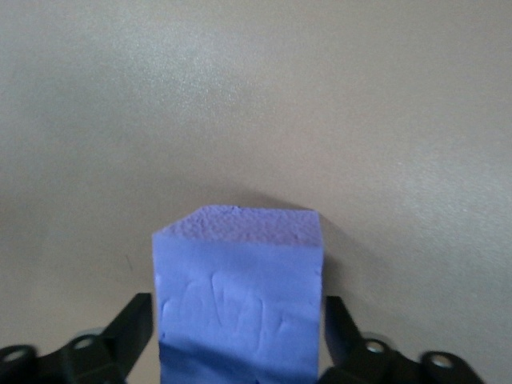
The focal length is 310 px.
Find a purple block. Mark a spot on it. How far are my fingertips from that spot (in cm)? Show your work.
Where the fingertips would meet: pixel (239, 312), depth ≈ 16.4 cm
Purple block: pixel (238, 270), depth ≈ 10.5 cm
Ahead = object depth - fingertip depth = 10.5 - 16.4 = -5.9 cm
Right of the fingertips ≈ 0.4 cm
Down from the fingertips ≈ -3.7 cm
Total distance = √(ahead² + right² + down²) = √((-5.9)² + 0.4² + (-3.7)²) = 7.0 cm
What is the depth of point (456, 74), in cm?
14.2
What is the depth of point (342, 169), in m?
0.155
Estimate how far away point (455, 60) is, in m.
0.142
